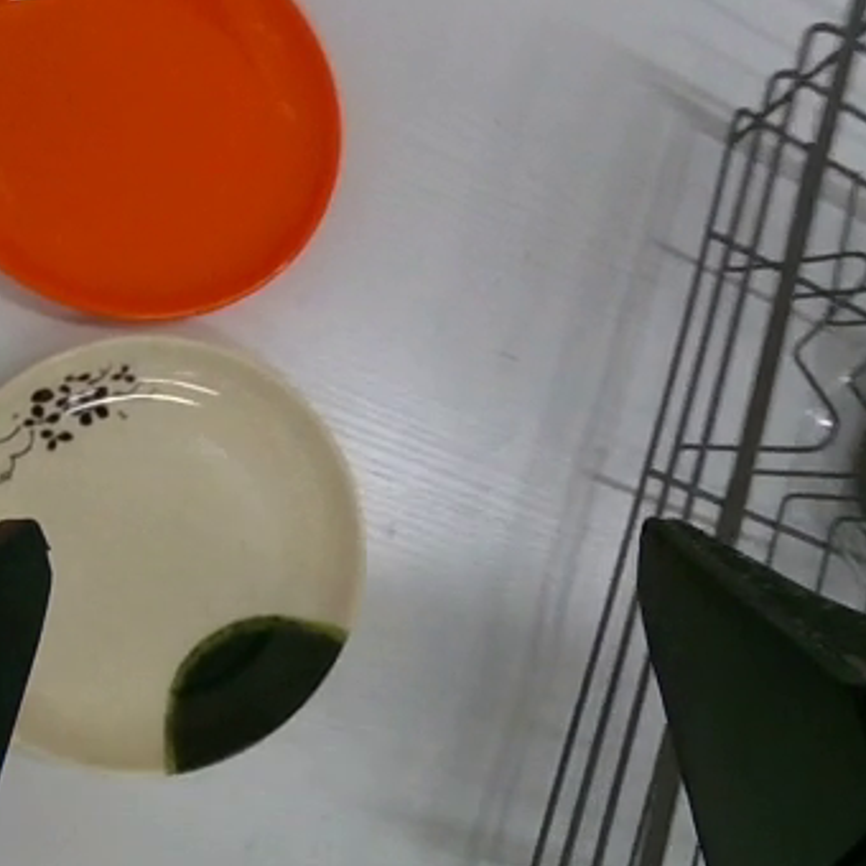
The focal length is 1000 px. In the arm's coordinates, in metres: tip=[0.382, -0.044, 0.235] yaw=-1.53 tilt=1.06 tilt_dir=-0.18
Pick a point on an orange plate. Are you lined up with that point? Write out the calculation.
Orange plate: at (120, 92)
Where the gripper would land if lowered vertically: (137, 554)
Offset right in the image ≈ -0.011 m
Offset up in the image ≈ 0.166 m
Image right, in the arm's axes = (cos(yaw), sin(yaw)) = (cos(-1.53), sin(-1.53)) = (0.041, -0.999)
Image up, in the arm's axes = (-sin(yaw), cos(yaw)) = (0.999, 0.041)
Move = offset right × image right + offset up × image up = -0.011 × (0.041, -0.999) + 0.166 × (0.999, 0.041) = (0.165, 0.018) m
New position = tip + move = (0.382, -0.044) + (0.165, 0.018) = (0.547, -0.026) m
Distance to move = √(0.165² + 0.018²) = 0.166 m
Lined up (within 0.02 m)? 0.166 ≥ 0.02, so no
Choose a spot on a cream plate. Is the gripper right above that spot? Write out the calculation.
Cream plate: at (182, 480)
Where the gripper would land if lowered vertically: (137, 554)
Offset right in the image ≈ 0.014 m
Offset up in the image ≈ 0.026 m
Image right, in the arm's axes = (cos(yaw), sin(yaw)) = (cos(-1.53), sin(-1.53)) = (0.041, -0.999)
Image up, in the arm's axes = (-sin(yaw), cos(yaw)) = (0.999, 0.041)
Move = offset right × image right + offset up × image up = 0.014 × (0.041, -0.999) + 0.026 × (0.999, 0.041) = (0.027, -0.013) m
New position = tip + move = (0.382, -0.044) + (0.027, -0.013) = (0.409, -0.057) m
Distance to move = √(0.027² + (-0.013)²) = 0.030 m
Lined up (within 0.02 m)? 0.030 ≥ 0.02, so no
